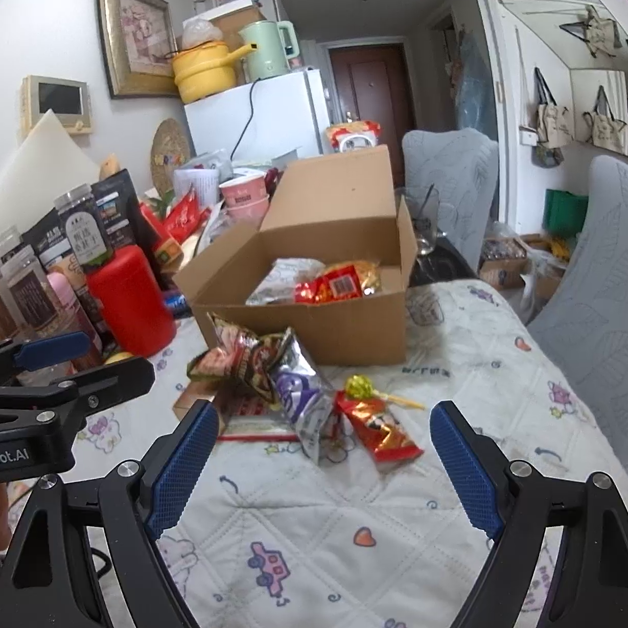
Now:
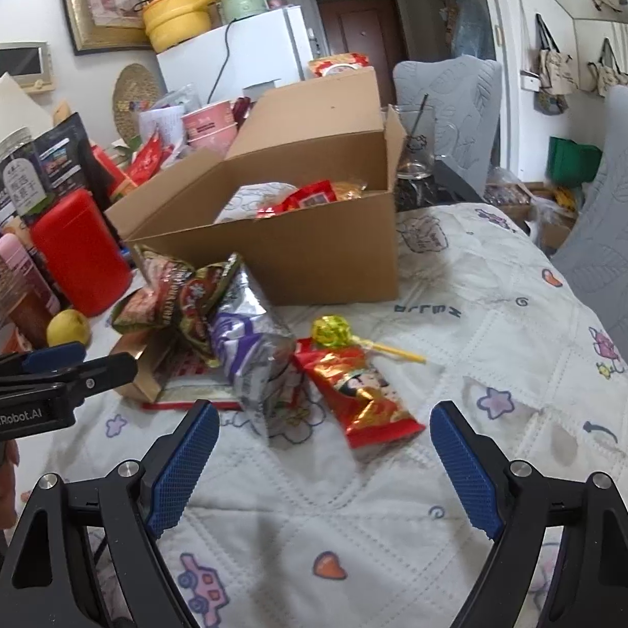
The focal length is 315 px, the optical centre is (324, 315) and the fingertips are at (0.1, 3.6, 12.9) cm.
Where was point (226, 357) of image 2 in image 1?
[291, 404]
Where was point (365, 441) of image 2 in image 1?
[386, 458]
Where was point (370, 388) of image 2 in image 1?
[389, 425]
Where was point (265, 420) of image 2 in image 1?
[318, 447]
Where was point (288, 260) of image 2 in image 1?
[327, 334]
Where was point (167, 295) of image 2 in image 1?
[242, 356]
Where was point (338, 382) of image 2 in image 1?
[368, 421]
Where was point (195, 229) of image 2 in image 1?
[257, 305]
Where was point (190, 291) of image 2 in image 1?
[260, 355]
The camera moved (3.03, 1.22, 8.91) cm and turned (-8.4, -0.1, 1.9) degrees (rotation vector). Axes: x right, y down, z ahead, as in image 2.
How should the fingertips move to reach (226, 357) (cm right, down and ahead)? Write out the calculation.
Match in image 1: (291, 404)
Lens distortion: small
Without the rotation = (291, 404) rotated by (8.4, 0.1, -1.9) degrees = (295, 357)
Parallax in x = 295 - 226 = 69 px
Pixels from centre = 295 - 324 = -29 px
Depth = (focal length * move right - pixels from centre * move ahead) / parallax = (315 * 3.03 - (-29) * 8.91) / 69 = (954.45 - (-258.39)) / 69 = 1212.84 / 69 = 17.6 cm
Right of the camera: about -5.7 cm
Down from the camera: about 2.4 cm
Offset = (right, down, depth) - fingertips = (-5.7, 2.4, 17.6) - (0.1, 3.6, 12.9) = (-5.8, -1.2, 4.7) cm
Between the fingers? no
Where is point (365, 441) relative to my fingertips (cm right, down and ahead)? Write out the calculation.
Match in image 1: (386, 458)
Lens distortion: too large to triangulate
Depth: about 14.7 cm
Right of the camera: about 2.0 cm
Down from the camera: about 6.2 cm
Offset = (right, down, depth) - fingertips = (2.0, 6.2, 14.7) - (0.1, 3.6, 12.9) = (1.9, 2.6, 1.8) cm
Between the fingers? no
